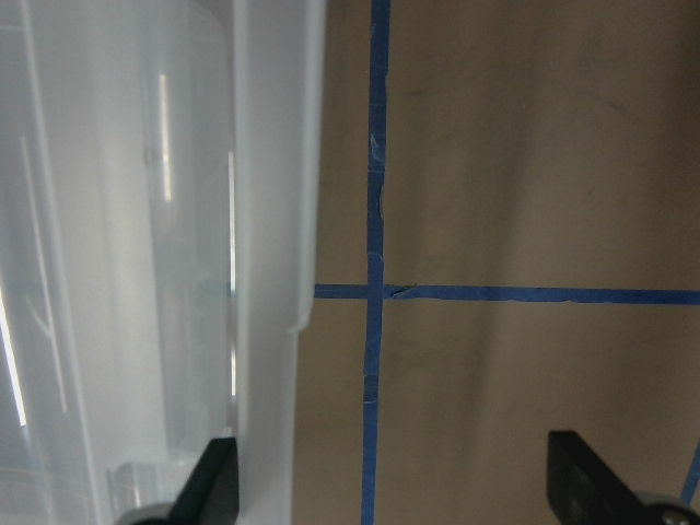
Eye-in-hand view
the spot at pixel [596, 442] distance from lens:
36.3 centimeters
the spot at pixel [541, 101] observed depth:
28.0 centimeters
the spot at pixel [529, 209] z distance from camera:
30.3 centimeters
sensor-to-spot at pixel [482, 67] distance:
27.5 centimeters
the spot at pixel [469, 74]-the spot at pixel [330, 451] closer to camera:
the spot at pixel [469, 74]
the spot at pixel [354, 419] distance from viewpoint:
36.2 centimeters
